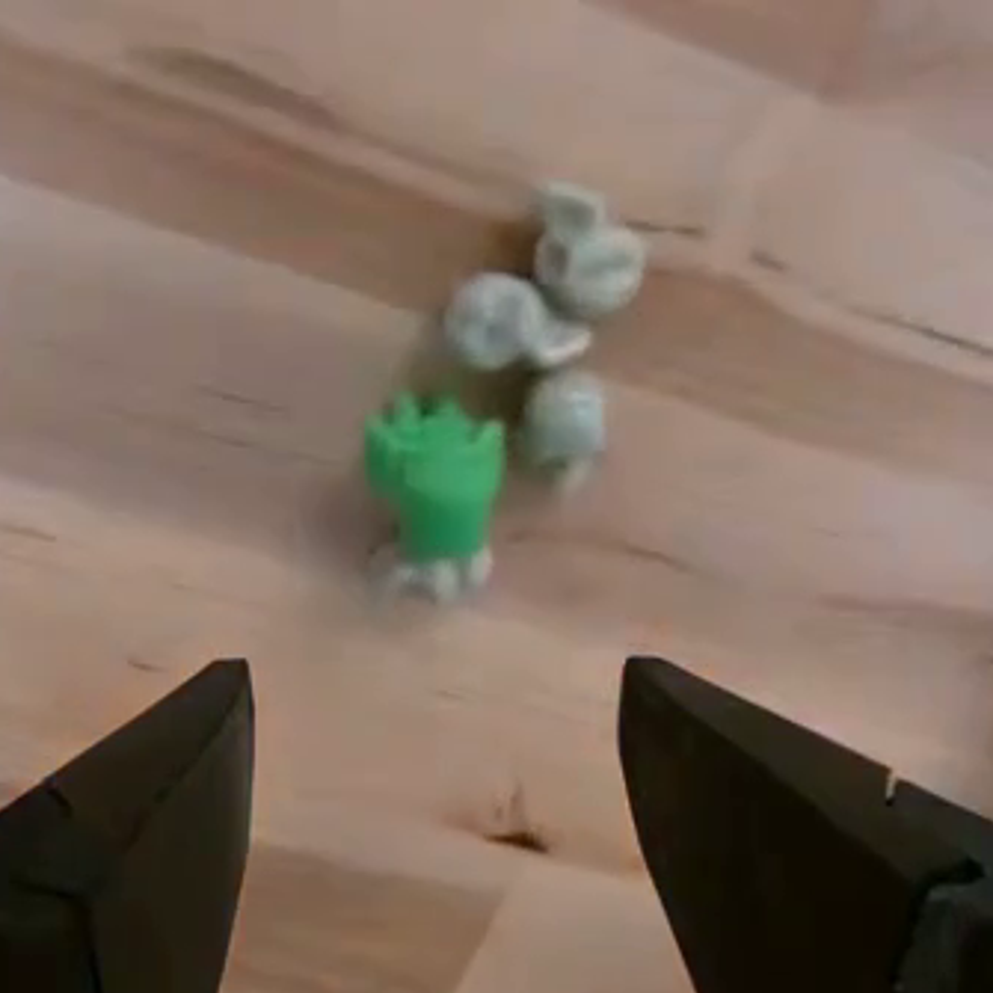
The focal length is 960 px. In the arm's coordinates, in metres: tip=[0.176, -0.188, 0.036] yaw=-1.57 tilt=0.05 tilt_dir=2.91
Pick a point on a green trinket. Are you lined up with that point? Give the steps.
Green trinket: at (431, 478)
Going straight down, the gripper lands at: (434, 565)
Error right in the picture ≈ -0.002 m
Error up in the picture ≈ 0.019 m
Picture right, in the arm's axes = (cos(yaw), sin(yaw)) = (cos(-1.57), sin(-1.57)) = (0.001, -1.000)
Picture up, in the arm's axes = (-sin(yaw), cos(yaw)) = (1.000, 0.001)
Move = error right × picture right + error up × picture up = -0.002 × (0.001, -1.000) + 0.019 × (1.000, 0.001) = (0.019, 0.002) m
New position = tip + move = (0.176, -0.188) + (0.019, 0.002) = (0.195, -0.186) m
Distance to move = √(0.019² + 0.002²) = 0.019 m
Lined up (within 0.02 m)? 0.019 < 0.02, so yes
